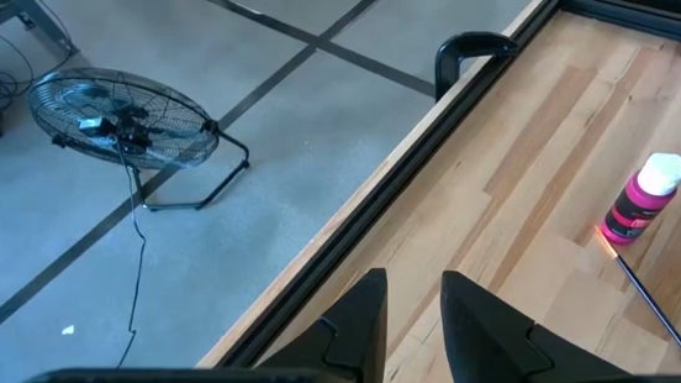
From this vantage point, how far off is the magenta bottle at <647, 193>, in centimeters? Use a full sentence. The depth of the magenta bottle at <647, 193> is 31 cm.
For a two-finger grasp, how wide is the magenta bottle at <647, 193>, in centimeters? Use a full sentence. The span of the magenta bottle at <647, 193> from edge to edge is 3 cm.
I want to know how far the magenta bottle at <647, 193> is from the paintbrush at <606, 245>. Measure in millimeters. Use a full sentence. The distance of the magenta bottle at <647, 193> from the paintbrush at <606, 245> is about 77 mm.
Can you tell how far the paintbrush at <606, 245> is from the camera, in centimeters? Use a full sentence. The paintbrush at <606, 245> lies at roughly 37 cm from the camera.
